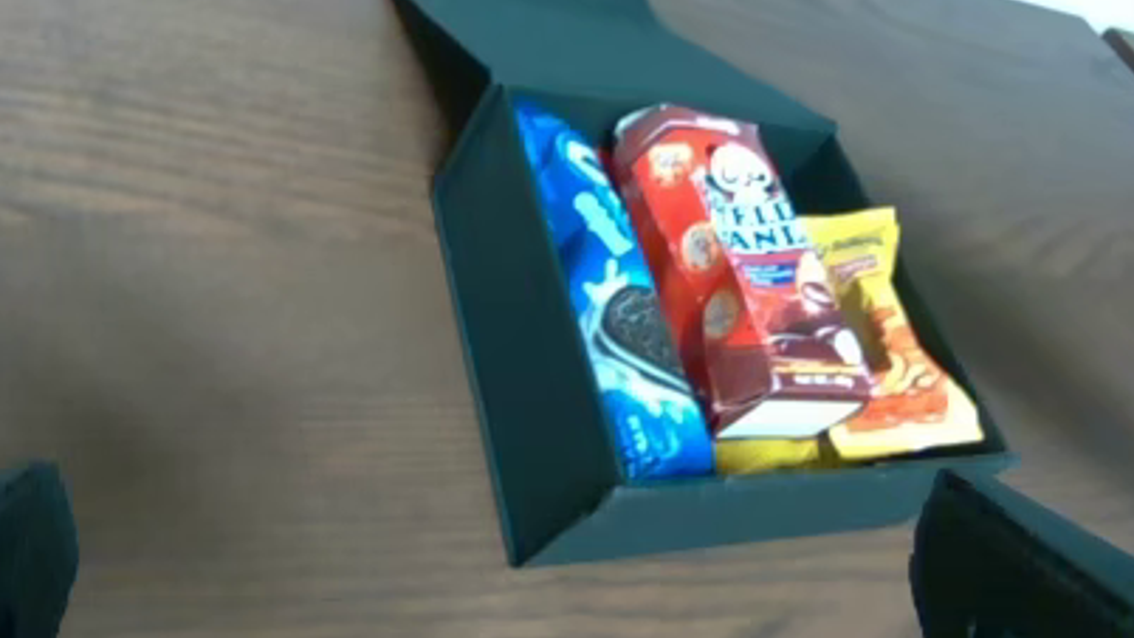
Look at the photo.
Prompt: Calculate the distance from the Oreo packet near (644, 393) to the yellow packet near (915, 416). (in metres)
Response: 0.138

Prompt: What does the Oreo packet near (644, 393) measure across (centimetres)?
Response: 3.3

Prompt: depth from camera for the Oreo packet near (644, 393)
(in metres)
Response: 0.309

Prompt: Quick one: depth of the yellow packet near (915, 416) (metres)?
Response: 0.371

